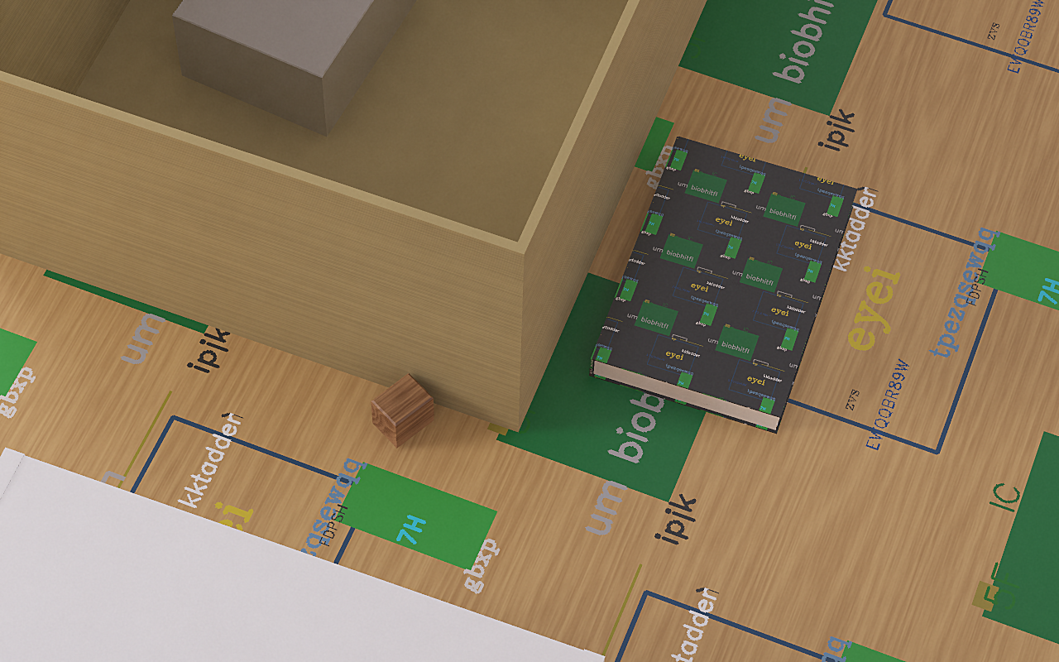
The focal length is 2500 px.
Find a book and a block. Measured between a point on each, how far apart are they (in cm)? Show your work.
Book: at (724, 284), depth: about 169.8 cm
Block: at (402, 410), depth: about 163.3 cm
Gap across the image: about 23.1 cm
Depth gap = 169.8 - 163.3 = 6.5 cm
Distance = sqrt(gap across the image^2 + depth gap^2) = sqrt(23.1^2 + 6.5^2) = 24.0 cm
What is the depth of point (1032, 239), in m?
1.750
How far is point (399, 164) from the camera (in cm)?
176.8
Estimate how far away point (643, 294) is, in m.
1.693
